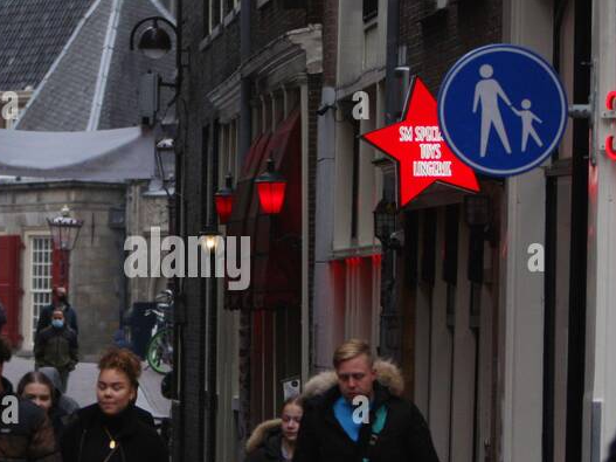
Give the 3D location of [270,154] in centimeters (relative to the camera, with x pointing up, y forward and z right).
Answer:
(75, 2231, -37)

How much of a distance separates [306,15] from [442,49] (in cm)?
602

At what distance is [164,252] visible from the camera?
129ft

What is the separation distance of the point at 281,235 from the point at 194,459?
7719 mm

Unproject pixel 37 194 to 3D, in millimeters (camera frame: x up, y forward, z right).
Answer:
(1185, 72600, -8774)

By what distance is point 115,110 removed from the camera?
72211mm

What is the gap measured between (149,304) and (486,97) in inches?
1756

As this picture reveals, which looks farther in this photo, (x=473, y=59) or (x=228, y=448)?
(x=228, y=448)

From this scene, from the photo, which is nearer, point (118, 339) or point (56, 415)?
point (56, 415)

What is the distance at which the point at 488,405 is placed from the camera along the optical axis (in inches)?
570

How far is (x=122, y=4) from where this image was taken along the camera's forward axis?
75.2 meters

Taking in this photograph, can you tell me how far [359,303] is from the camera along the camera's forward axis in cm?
1926

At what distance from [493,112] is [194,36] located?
19.4 meters

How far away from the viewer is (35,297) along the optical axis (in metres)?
73.0

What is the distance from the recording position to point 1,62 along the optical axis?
78.9 m

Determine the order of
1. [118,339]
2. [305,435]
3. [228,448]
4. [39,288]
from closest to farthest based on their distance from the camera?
[305,435] → [228,448] → [118,339] → [39,288]

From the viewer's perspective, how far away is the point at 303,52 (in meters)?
21.4

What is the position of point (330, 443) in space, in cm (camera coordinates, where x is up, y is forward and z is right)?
(-107, 1123, 11)

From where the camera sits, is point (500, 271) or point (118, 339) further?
point (118, 339)

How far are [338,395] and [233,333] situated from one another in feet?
51.0

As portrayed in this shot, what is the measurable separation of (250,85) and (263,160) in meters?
1.53

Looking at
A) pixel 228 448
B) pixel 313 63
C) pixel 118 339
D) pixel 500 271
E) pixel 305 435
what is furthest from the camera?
pixel 118 339

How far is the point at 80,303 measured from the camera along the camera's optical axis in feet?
233
